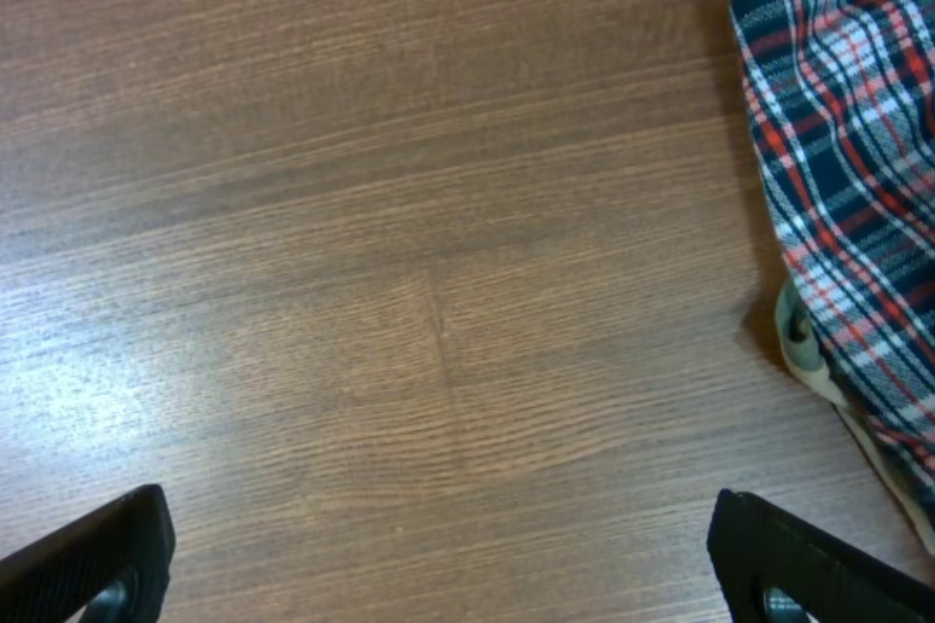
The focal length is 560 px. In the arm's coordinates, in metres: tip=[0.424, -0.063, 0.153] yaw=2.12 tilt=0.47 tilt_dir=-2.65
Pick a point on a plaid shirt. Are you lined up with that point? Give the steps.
Plaid shirt: pixel (880, 77)
Going straight down, the gripper lands at: (446, 399)
Gap right in the picture ≈ 0.191 m
Gap up in the picture ≈ 0.144 m
Picture right, in the arm's axes = (cos(yaw), sin(yaw)) = (cos(2.12), sin(2.12)) = (-0.522, 0.853)
Picture up, in the arm's axes = (-sin(yaw), cos(yaw)) = (-0.853, -0.522)
Move = gap right · picture right + gap up · picture up = 0.191 · (-0.522, 0.853) + 0.144 · (-0.853, -0.522) = (-0.223, 0.088) m
Target = tip + move = (0.424, -0.063) + (-0.223, 0.088) = (0.201, 0.025) m
Length of the move = √((-0.223)² + 0.088²) = 0.240 m
Lined up (within 0.02 m)? 0.240 ≥ 0.02, so no
